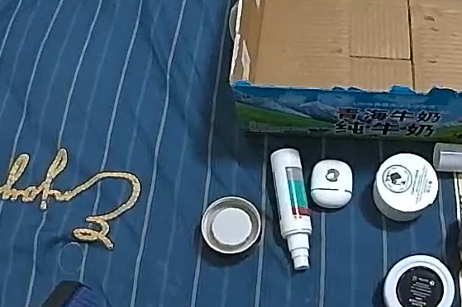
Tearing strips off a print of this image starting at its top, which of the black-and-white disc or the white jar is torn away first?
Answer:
The white jar
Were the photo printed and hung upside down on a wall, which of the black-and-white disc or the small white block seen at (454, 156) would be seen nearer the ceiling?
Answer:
The black-and-white disc
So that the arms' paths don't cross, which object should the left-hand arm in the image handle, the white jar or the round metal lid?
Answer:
The round metal lid
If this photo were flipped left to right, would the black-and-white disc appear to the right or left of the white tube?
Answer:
Left
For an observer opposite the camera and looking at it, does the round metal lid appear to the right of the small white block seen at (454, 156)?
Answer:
Yes
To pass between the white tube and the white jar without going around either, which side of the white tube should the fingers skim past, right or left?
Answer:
Right
